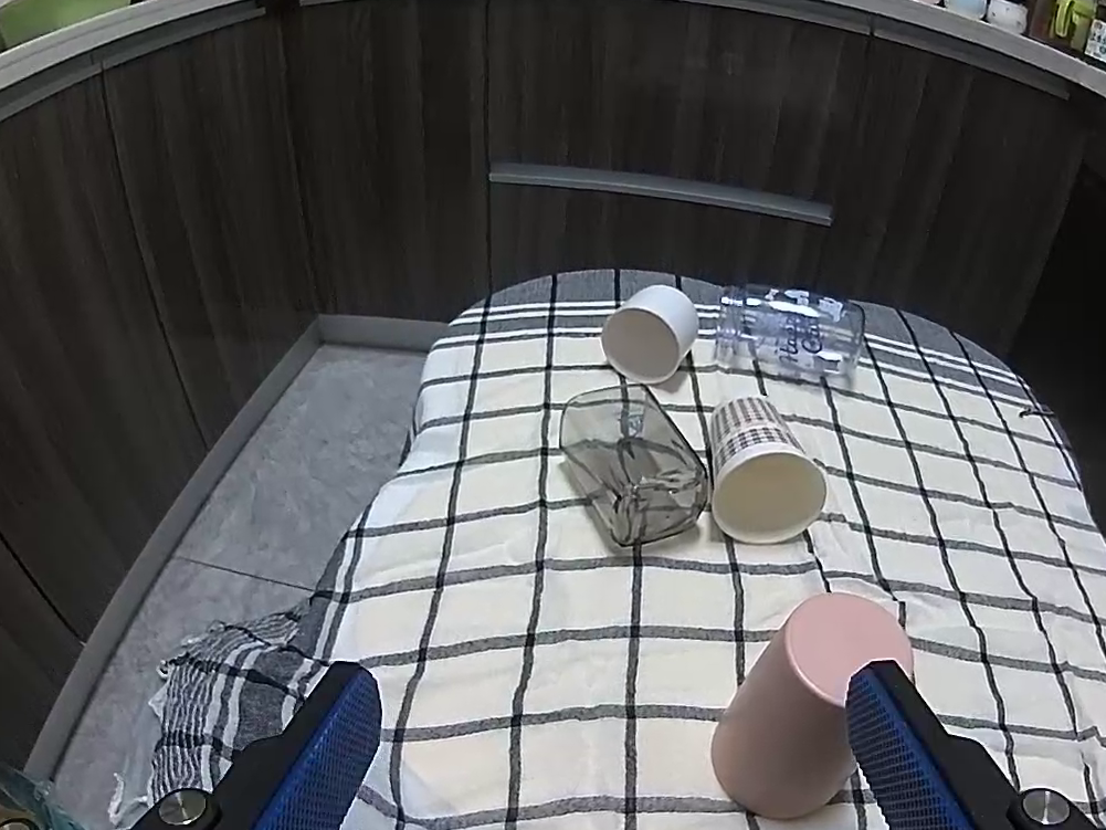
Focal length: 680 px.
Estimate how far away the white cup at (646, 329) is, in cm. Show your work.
True size ~ 6.6 cm
Edge pixels: (616, 309), (685, 355)
Size in pixels = sqrt((685 - 616)**2 + (355 - 309)**2) = 83 px
Distance from the camera = focal length * true size / size in pixels = 680 * 6.6 / 83 = 54.1 cm
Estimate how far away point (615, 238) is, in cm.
113.9
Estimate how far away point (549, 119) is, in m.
0.999
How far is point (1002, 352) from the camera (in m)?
1.154
